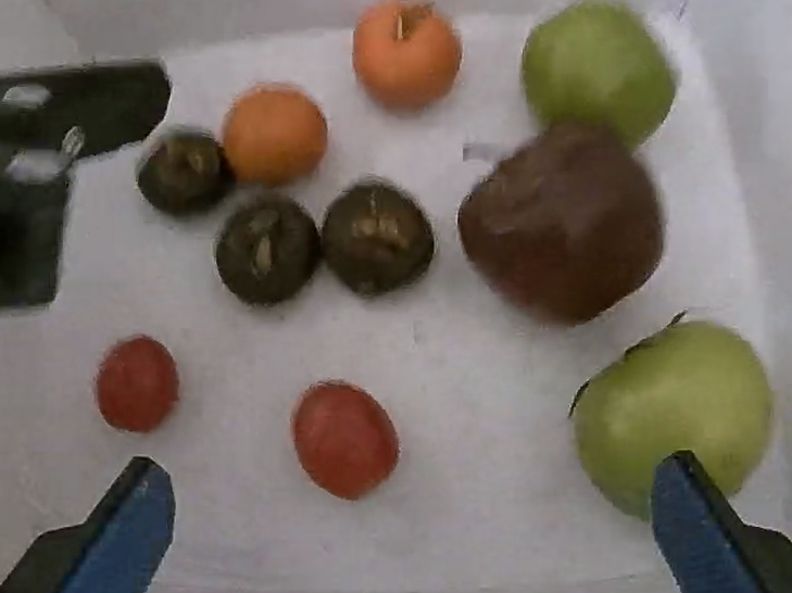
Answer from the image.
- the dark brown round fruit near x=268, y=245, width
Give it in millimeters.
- ~39 mm
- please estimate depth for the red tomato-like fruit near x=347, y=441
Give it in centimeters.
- ~20.6 cm
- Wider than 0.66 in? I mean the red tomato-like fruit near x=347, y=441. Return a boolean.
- true
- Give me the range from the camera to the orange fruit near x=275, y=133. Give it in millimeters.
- ~234 mm
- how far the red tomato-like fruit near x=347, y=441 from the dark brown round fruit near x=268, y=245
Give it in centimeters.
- ~7.3 cm
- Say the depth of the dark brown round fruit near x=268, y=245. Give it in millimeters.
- ~228 mm
